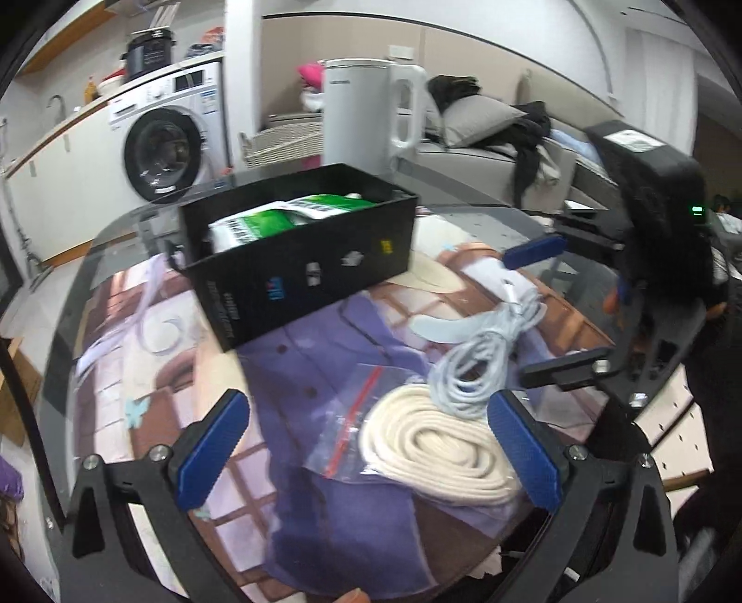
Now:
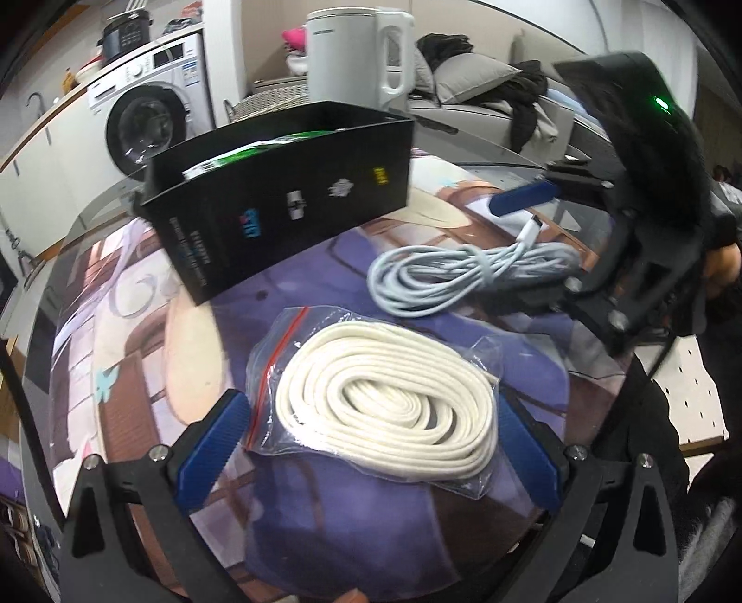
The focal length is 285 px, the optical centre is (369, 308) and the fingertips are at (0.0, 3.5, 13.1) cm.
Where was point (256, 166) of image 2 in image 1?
[283, 242]
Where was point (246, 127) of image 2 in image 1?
[267, 185]
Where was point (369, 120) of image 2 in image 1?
[379, 191]
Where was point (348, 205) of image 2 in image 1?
[357, 272]
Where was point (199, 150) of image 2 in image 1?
[225, 206]
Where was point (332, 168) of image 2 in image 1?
[346, 242]
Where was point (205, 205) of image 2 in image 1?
[237, 272]
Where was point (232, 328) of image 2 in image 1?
[257, 376]
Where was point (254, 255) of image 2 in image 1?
[275, 313]
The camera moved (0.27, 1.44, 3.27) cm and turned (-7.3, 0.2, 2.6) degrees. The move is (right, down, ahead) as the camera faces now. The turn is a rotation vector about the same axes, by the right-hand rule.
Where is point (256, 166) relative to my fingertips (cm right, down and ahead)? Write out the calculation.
Match in image 1: (283, 242)
Lens distortion: too large to triangulate
Depth by eye ≈ 12.5 cm
Right of the camera ≈ -5.8 cm
Down from the camera ≈ -7.3 cm
From the fingertips = (right, down, depth) - fingertips = (-5.8, -7.3, 12.5) - (0.0, 3.5, 13.1) = (-5.8, -10.8, -0.6) cm
Would closing now pinch that exact spot? no
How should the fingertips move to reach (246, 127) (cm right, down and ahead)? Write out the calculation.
Match in image 1: (267, 185)
Lens distortion: too large to triangulate
Depth by eye ≈ 19.4 cm
Right of the camera ≈ -10.7 cm
Down from the camera ≈ -15.7 cm
From the fingertips = (right, down, depth) - fingertips = (-10.7, -15.7, 19.4) - (0.0, 3.5, 13.1) = (-10.7, -19.2, 6.3) cm
Would closing now pinch that exact spot? no
